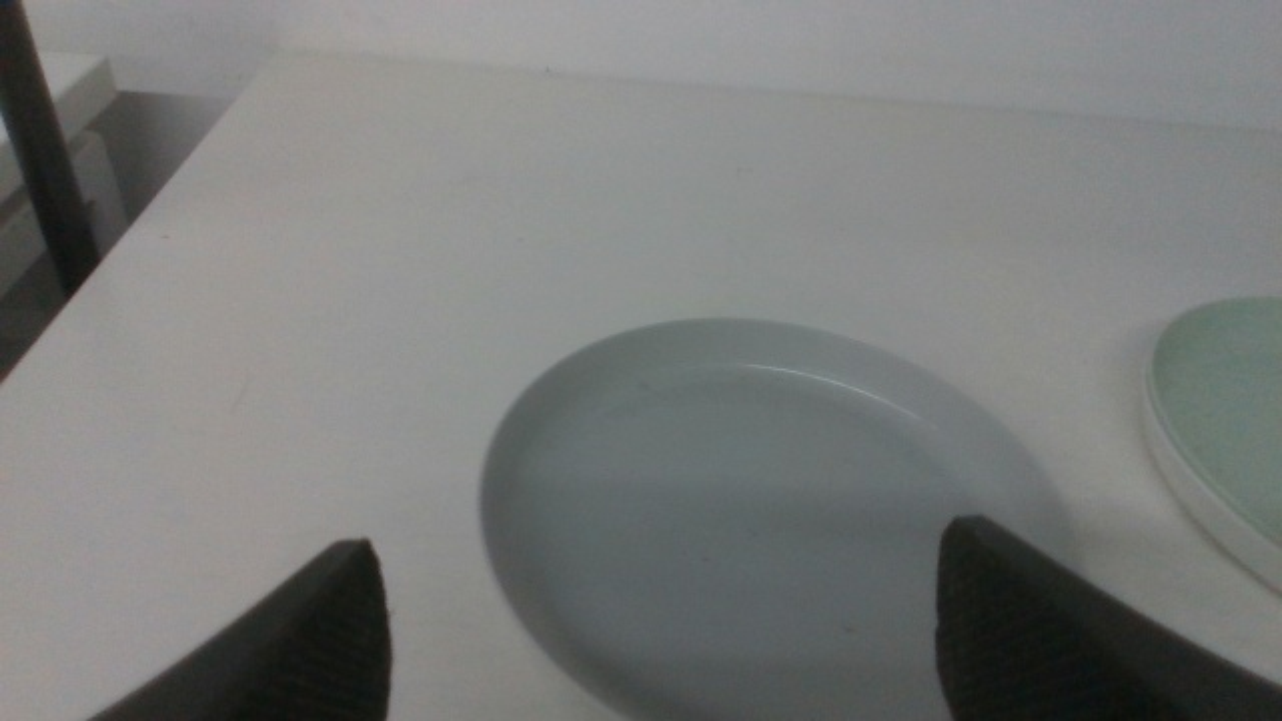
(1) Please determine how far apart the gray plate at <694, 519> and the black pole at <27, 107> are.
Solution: Looks like 0.311 metres.
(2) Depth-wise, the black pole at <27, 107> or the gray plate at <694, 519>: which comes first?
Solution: The gray plate, by the look of it.
